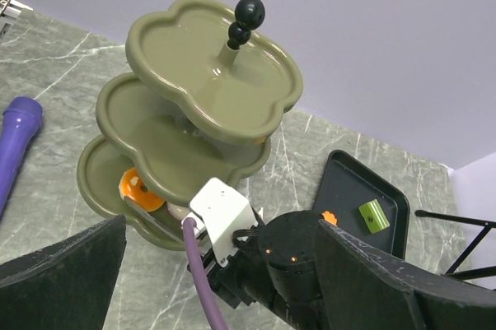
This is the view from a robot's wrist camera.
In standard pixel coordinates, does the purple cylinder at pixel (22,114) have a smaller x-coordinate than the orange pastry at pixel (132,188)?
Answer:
yes
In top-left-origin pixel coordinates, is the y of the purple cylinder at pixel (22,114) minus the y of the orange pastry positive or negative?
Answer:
negative
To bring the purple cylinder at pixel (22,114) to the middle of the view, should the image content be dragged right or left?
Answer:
right
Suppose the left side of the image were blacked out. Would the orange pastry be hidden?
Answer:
yes
